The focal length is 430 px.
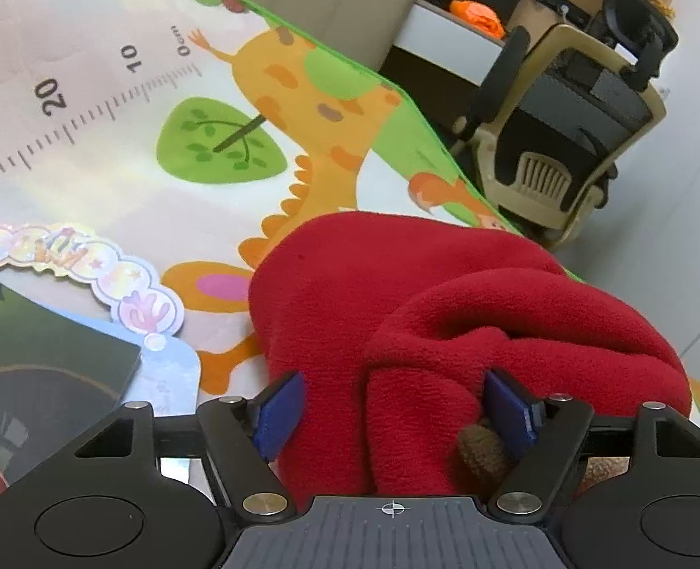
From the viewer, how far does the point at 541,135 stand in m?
0.983

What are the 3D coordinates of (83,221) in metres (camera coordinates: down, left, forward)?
(-0.040, 0.180, 0.247)

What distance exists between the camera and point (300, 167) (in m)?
0.451

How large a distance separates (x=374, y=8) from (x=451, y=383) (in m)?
1.254

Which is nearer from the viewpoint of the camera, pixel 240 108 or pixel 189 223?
pixel 189 223

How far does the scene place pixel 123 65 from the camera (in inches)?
12.87

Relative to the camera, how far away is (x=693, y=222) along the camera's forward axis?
0.891 metres

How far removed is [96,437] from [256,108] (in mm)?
465

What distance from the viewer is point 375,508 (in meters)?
0.063

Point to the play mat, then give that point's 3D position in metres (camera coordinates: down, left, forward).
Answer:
(103, 84), at (-0.173, 0.224, 0.308)

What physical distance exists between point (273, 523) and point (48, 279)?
214mm

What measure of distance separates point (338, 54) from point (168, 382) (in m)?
0.598

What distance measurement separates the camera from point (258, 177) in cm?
39.2

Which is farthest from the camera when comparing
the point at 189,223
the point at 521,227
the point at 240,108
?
the point at 521,227

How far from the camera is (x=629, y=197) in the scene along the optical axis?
120.9 centimetres

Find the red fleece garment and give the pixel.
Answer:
(448, 309)

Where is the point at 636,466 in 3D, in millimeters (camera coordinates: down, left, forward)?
(35, -52, 62)

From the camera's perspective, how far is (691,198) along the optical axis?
0.922 metres

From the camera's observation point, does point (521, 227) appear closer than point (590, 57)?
No
